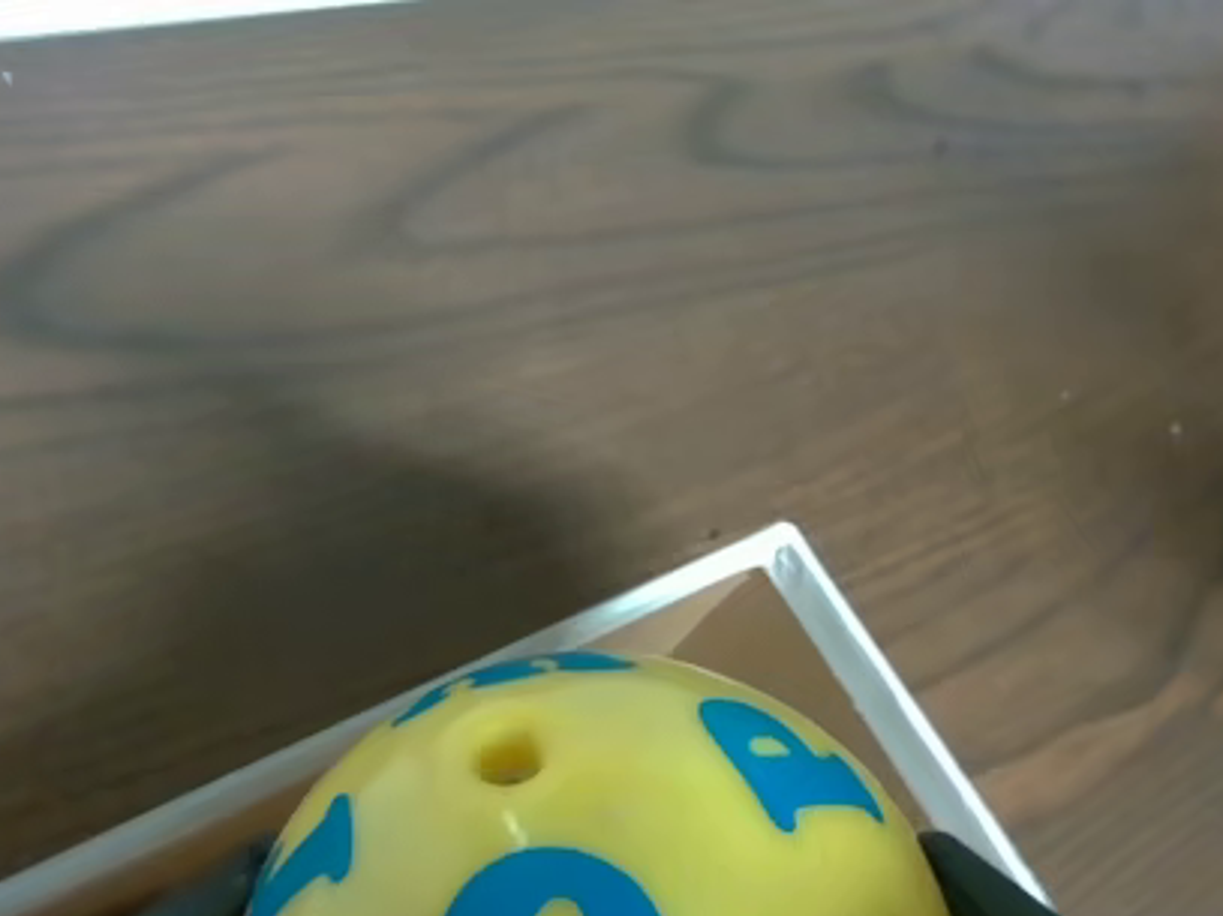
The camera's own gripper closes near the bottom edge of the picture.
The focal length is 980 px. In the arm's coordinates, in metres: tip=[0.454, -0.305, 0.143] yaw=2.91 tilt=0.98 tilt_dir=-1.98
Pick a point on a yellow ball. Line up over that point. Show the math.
Yellow ball: pixel (593, 905)
Spot straight below the gripper: (578, 887)
Gap right in the picture ≈ -0.006 m
Gap up in the picture ≈ -0.006 m
Picture right, in the arm's axes = (cos(yaw), sin(yaw)) = (cos(2.91), sin(2.91)) = (-0.973, 0.230)
Picture up, in the arm's axes = (-sin(yaw), cos(yaw)) = (-0.230, -0.973)
Move = gap right × picture right + gap up × picture up = -0.006 × (-0.973, 0.230) + (-0.006) × (-0.230, -0.973) = (0.007, 0.004) m
Goal = tip + move = (0.454, -0.305) + (0.007, 0.004) = (0.461, -0.301) m
Length of the move = √(0.007² + 0.004²) = 0.008 m
Lined up before moving (within 0.02 m)? 0.008 < 0.02, so yes
